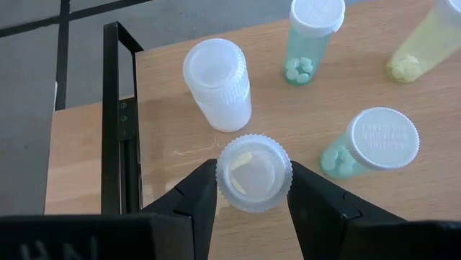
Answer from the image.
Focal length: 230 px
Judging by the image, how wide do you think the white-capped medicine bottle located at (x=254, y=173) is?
About 1.2 inches.

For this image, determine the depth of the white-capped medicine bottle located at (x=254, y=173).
About 3.7 inches.

